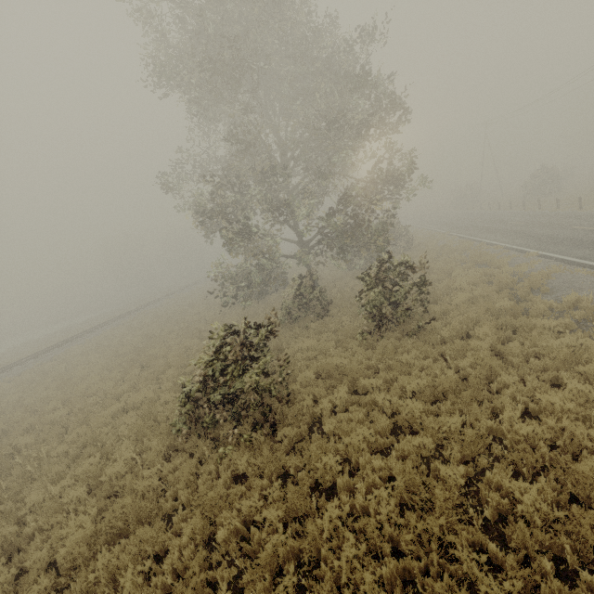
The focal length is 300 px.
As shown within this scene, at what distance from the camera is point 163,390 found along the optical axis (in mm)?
12234

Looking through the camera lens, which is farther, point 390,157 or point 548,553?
point 390,157

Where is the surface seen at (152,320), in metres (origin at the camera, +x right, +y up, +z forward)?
(-13.81, -2.26, 28.42)

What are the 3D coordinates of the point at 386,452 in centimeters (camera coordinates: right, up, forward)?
(196, -340, 649)

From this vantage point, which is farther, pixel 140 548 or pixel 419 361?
pixel 419 361

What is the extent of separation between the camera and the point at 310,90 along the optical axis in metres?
16.5

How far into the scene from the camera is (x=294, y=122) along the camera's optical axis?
56.4ft

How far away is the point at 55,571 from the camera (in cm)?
575

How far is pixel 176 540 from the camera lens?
5.43 metres

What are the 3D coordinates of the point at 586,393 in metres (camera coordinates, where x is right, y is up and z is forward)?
(5.81, -1.95, 5.97)

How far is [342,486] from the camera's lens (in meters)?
5.72

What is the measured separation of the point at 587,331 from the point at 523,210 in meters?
27.8

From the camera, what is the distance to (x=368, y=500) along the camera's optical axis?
5512 mm

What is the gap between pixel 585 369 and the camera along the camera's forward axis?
6359 millimetres

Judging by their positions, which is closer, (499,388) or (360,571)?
(360,571)

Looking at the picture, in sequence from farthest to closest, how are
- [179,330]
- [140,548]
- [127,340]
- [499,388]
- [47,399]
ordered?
[127,340]
[179,330]
[47,399]
[499,388]
[140,548]

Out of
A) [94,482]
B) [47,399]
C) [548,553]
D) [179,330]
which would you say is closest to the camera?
[548,553]

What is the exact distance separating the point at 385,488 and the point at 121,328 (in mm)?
30518

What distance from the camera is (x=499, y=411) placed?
6582 mm

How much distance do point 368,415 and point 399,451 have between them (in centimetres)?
156
